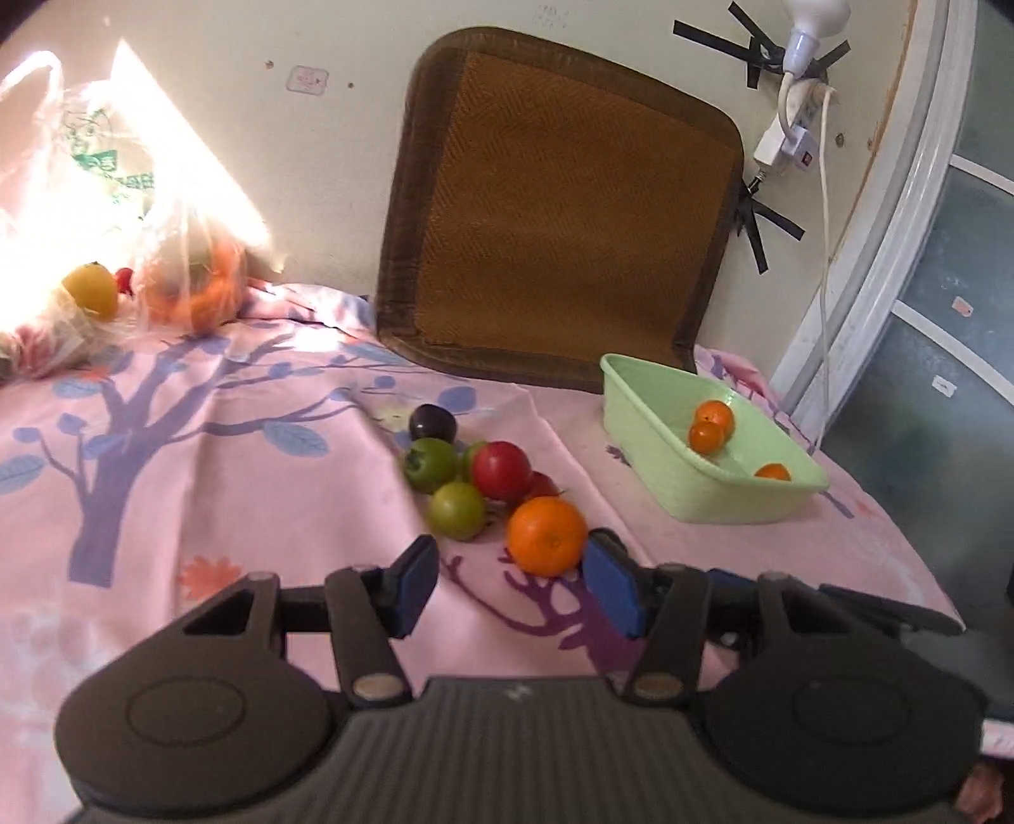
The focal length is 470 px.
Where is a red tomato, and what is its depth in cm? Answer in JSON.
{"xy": [501, 470], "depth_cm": 22.5}
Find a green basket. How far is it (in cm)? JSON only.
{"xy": [695, 485], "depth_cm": 28.2}
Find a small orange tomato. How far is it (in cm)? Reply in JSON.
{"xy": [705, 438], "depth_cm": 39.9}
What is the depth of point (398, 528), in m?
0.214
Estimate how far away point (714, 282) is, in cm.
53.1
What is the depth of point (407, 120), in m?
0.333
